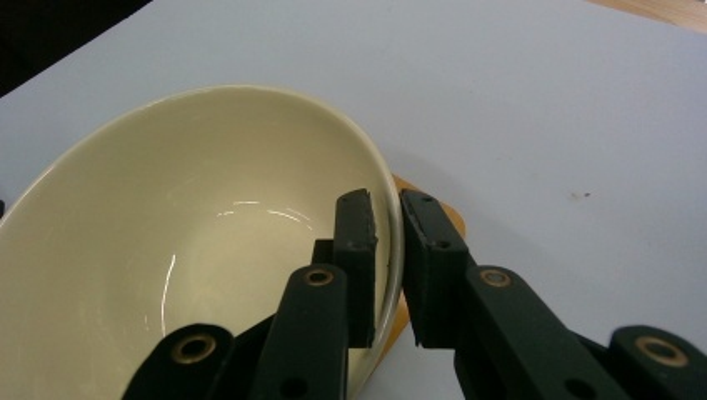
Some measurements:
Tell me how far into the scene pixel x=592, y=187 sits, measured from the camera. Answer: 0.170 metres
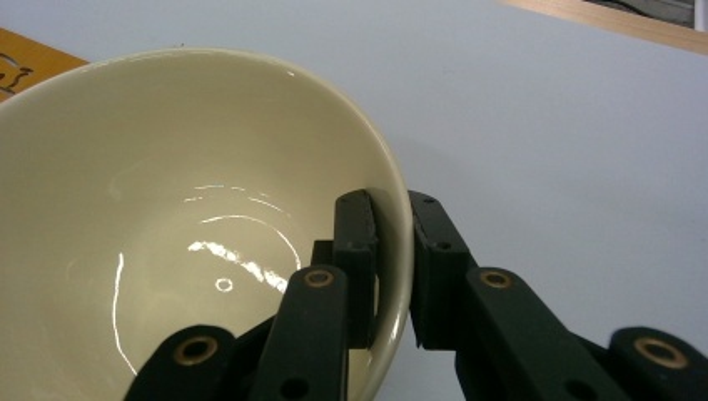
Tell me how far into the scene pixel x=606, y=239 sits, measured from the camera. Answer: 0.203 metres
